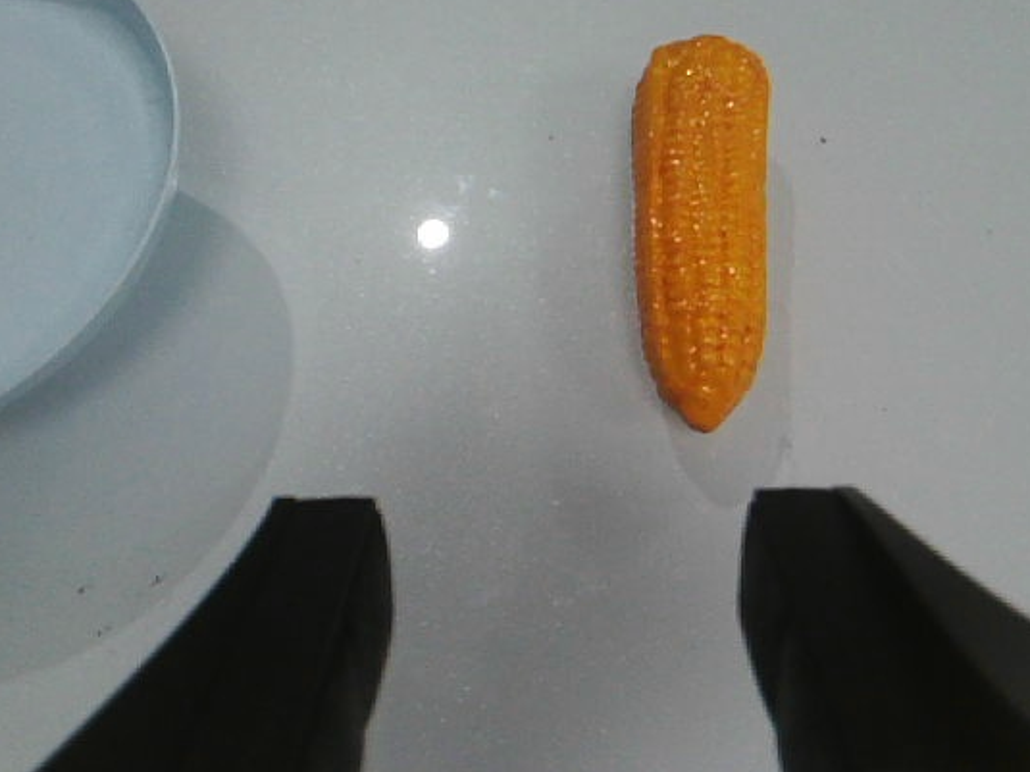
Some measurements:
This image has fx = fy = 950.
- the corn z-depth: 28.6 cm
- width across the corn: 4.1 cm
